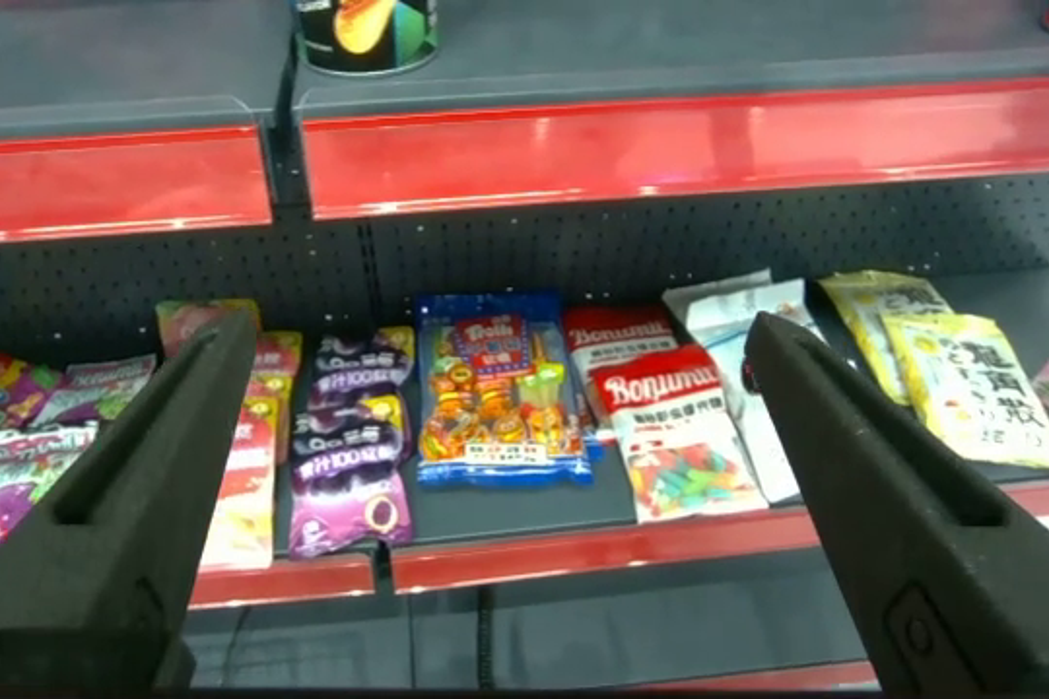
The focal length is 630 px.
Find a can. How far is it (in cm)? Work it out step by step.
Pixel: (366, 37)
Edges: (300, 37), (436, 37)
Size in pixels = 436 - 300 = 136 px
True size ≈ 6.0 cm
Depth = focal length · true size / size in pixels = 630 · 6.0 / 136 = 27.8 cm
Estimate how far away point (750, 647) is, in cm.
90.5
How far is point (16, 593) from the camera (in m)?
0.07
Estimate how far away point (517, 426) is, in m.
0.61
